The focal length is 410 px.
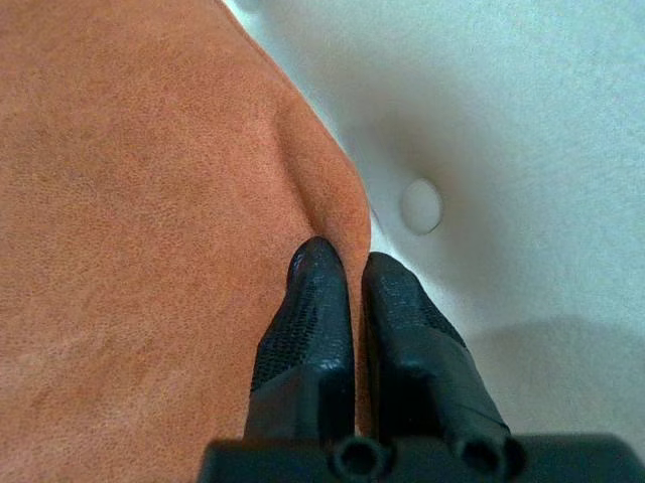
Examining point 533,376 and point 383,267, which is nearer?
point 383,267

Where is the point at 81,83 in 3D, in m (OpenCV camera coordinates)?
(-0.069, -0.044, 0.114)

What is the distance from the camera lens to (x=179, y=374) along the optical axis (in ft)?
0.327

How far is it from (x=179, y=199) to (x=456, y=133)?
0.084m

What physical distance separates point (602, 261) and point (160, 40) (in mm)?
132

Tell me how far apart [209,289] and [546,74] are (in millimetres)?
103

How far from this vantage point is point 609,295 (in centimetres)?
10.0

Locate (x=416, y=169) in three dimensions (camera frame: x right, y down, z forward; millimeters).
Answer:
(31, -23, 134)

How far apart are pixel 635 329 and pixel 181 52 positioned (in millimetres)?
138

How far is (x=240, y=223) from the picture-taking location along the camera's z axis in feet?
0.348

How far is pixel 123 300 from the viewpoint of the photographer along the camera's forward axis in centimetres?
10.2

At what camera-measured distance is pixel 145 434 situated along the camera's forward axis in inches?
3.83

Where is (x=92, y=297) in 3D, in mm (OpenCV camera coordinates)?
(-58, 15, 102)

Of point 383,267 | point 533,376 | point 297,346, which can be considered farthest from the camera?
point 533,376

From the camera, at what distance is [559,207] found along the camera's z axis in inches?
4.16

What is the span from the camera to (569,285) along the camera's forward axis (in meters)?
0.106

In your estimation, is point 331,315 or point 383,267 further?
point 383,267

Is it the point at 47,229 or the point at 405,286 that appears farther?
the point at 47,229

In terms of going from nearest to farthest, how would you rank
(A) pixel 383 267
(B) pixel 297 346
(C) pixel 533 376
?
(B) pixel 297 346 → (A) pixel 383 267 → (C) pixel 533 376

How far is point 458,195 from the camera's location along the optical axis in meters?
0.127

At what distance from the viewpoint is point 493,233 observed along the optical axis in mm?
120

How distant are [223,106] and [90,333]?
0.069 meters

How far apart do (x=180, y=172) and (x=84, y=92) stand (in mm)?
39
